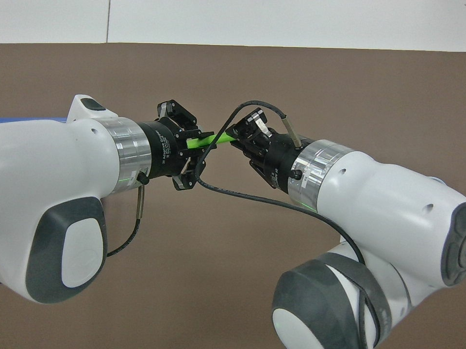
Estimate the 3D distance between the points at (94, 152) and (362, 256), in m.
0.285
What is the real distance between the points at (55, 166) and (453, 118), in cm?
97.1
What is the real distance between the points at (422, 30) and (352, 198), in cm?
86.4
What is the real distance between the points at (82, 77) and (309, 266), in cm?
85.6
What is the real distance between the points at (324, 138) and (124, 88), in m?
0.566
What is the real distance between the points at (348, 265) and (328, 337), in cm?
6.9
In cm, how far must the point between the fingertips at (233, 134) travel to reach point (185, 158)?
9.6
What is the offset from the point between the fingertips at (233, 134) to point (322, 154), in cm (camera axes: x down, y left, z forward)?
4.3, -10.2, -18.2
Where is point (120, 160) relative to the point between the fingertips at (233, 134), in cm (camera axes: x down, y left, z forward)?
4.9, 11.3, -18.9
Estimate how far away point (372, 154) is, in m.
0.894
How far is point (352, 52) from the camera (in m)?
0.930
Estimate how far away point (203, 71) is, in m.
0.926
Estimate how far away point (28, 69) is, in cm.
92.3
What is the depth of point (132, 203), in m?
0.863
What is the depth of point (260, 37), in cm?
93.8
